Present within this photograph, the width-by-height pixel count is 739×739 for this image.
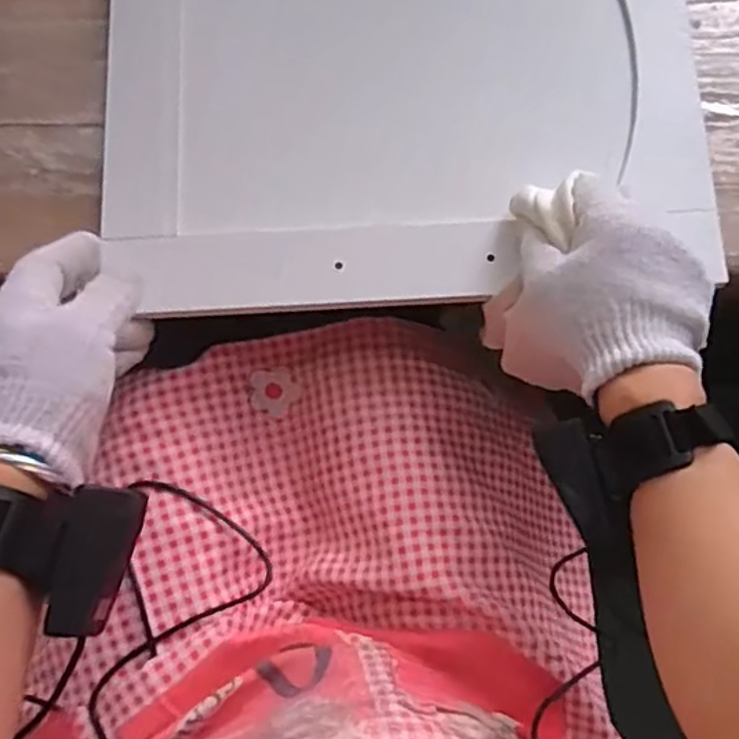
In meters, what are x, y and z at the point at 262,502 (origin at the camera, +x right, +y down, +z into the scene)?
(-0.070, 0.091, 0.548)

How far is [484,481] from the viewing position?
53.8 cm

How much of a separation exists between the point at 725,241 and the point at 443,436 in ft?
0.747

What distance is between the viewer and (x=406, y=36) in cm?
55.8

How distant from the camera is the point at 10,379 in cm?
40.6

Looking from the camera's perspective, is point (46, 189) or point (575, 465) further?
point (46, 189)

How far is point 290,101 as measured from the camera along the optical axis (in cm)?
54.5

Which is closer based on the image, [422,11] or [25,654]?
[25,654]

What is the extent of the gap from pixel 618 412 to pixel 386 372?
18.7 centimetres

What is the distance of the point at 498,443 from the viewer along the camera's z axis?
1.842 ft

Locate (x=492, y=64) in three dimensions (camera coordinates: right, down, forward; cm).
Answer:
(8.9, -21.7, 54.4)

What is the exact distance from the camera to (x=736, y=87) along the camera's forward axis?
0.514 meters

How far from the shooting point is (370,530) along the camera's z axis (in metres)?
0.513

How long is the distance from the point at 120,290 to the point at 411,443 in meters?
0.203

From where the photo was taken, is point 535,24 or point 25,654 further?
point 535,24

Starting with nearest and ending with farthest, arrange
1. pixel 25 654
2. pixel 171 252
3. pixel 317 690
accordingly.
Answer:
pixel 25 654 < pixel 317 690 < pixel 171 252

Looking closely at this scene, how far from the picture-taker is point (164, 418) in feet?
1.741

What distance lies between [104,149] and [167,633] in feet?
1.012

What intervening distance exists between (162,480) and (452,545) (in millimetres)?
190

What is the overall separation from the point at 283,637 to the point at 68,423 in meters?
0.191

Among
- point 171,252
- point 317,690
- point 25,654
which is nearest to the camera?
point 25,654

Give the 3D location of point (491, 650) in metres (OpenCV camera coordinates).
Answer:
(0.076, 0.172, 0.478)

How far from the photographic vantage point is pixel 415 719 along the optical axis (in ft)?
1.357
